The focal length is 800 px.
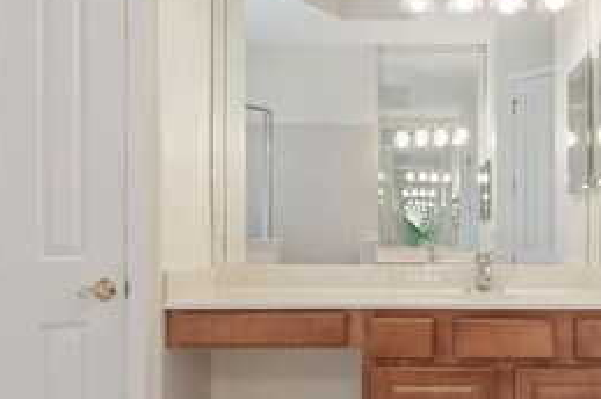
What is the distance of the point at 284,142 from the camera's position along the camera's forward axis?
126 inches

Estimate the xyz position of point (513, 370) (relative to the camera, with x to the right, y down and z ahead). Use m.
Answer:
(0.69, 0.55, 2.48)

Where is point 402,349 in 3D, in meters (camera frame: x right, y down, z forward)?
(0.33, 0.48, 2.53)

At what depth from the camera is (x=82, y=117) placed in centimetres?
239

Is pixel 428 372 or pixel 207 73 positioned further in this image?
pixel 207 73

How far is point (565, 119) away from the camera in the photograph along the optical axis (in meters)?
3.07

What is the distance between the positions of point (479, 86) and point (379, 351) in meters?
1.21

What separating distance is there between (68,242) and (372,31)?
1.53 metres

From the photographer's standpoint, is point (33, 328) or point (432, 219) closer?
point (33, 328)

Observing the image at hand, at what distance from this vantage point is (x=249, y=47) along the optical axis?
10.6 ft

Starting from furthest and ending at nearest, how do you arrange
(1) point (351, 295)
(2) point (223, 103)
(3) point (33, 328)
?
1. (2) point (223, 103)
2. (1) point (351, 295)
3. (3) point (33, 328)

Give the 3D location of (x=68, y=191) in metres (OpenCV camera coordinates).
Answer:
(-0.65, -0.02, 2.35)

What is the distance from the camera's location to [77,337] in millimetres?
2362

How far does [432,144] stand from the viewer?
10.4ft

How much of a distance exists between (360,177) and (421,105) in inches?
14.8

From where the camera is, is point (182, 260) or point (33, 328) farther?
point (182, 260)

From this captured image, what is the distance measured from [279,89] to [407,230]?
0.76 metres

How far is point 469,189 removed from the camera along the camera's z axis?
3.13 m

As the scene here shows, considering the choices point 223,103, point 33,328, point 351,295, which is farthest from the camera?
point 223,103

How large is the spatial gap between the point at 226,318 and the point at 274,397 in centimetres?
69

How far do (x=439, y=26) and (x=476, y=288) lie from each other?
1056 mm

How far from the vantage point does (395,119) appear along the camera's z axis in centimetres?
320

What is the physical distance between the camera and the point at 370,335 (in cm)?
256
